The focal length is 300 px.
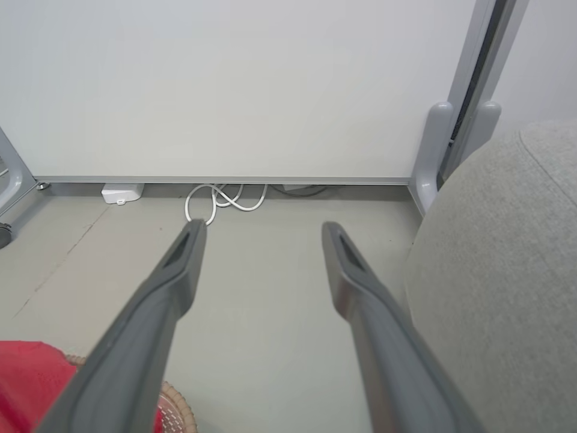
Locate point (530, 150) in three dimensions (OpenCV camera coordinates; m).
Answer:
(0.189, -0.052, 0.237)

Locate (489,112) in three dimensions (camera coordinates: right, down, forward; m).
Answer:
(0.349, -0.180, 0.525)

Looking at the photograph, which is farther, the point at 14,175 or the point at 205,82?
the point at 14,175

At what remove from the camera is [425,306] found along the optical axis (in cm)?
31.4

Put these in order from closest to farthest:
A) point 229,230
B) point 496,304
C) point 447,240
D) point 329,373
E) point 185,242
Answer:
1. point 185,242
2. point 496,304
3. point 447,240
4. point 329,373
5. point 229,230

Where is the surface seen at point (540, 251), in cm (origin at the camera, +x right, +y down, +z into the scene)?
(15.5, 2.1, 18.7)

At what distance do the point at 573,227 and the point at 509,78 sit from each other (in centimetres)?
43.4

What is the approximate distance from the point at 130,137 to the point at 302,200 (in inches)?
16.09

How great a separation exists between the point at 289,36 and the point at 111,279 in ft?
1.79

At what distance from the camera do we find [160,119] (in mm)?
573

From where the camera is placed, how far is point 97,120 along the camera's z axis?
58.1 cm

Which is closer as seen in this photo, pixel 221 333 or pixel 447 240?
pixel 447 240

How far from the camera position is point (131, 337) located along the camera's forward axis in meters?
0.06

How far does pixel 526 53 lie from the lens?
1.520 feet

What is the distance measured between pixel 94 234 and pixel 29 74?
34.9 centimetres

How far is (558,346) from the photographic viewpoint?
15.8 centimetres

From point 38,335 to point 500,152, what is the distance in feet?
2.28

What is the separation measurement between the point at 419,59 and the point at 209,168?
0.45 m

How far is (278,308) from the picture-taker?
503mm

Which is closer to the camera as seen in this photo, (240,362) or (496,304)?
(496,304)

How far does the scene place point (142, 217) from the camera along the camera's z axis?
68.2cm

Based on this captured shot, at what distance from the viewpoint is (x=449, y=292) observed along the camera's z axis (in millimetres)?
267

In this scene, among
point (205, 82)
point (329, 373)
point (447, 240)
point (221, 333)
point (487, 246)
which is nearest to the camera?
point (487, 246)
